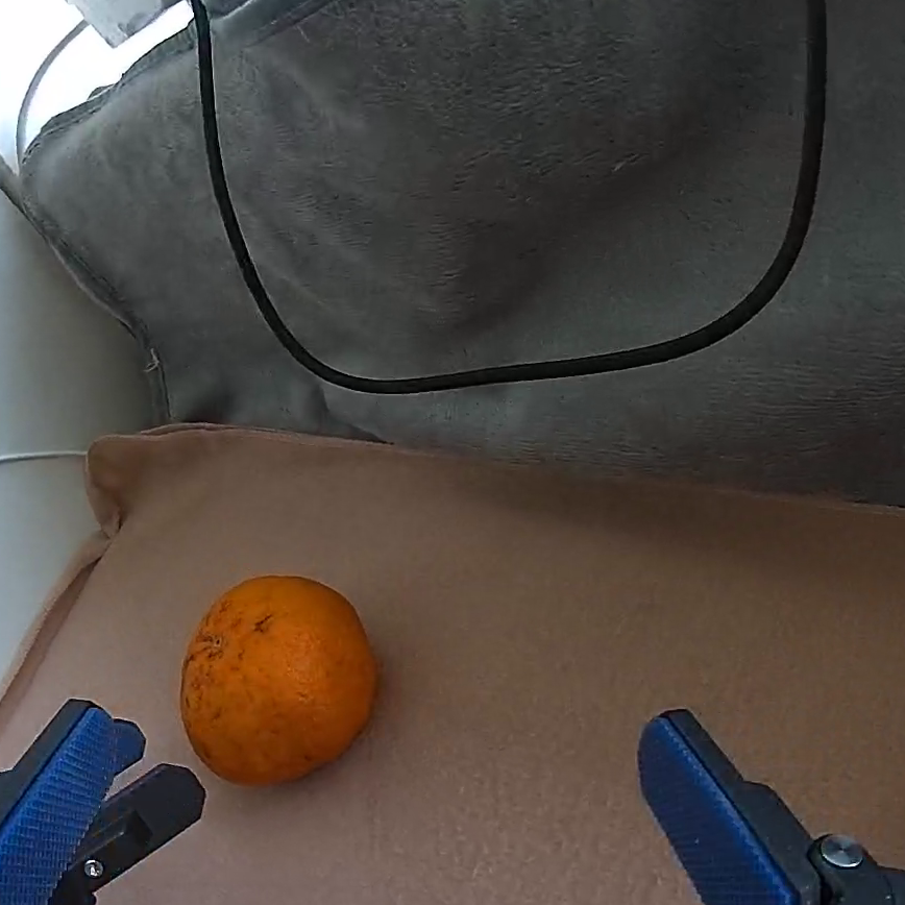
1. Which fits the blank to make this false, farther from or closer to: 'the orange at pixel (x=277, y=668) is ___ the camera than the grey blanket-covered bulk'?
Closer to.
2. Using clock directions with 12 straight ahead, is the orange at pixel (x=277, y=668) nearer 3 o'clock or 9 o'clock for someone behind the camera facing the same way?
9 o'clock.
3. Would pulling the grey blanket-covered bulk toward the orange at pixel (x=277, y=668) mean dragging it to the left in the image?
Yes.
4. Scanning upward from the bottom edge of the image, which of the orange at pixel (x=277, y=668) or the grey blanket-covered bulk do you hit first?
The orange.
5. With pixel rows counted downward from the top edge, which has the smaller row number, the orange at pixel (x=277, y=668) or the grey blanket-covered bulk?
The grey blanket-covered bulk.
